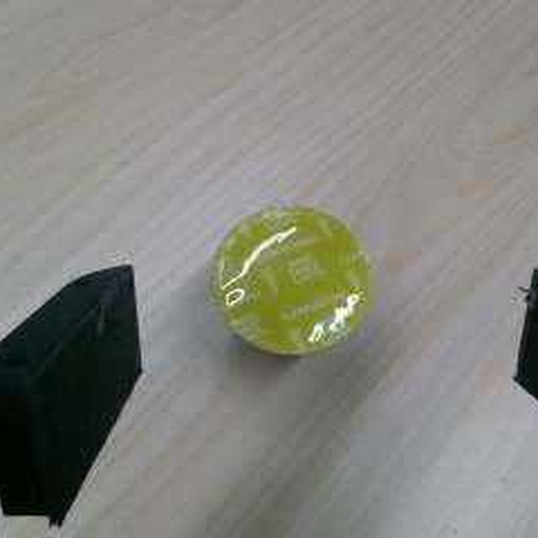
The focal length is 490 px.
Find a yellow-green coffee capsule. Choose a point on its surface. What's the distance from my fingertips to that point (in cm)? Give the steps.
Where the fingertips would meet: pixel (328, 301), depth ~ 11.4 cm
Yellow-green coffee capsule: pixel (292, 274), depth ~ 16.0 cm
Forward = object depth - fingertip depth = 16.0 - 11.4 = 4.6 cm
Right of the fingertips ~ -0.8 cm
Down from the fingertips ~ -0.6 cm
Total distance = sqrt(forward**2 + right**2 + down**2) = sqrt(4.6**2 + (-0.8)**2 + (-0.6)**2) = 4.7 cm
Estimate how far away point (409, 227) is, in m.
0.22
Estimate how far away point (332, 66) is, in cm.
26.7
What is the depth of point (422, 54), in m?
0.28
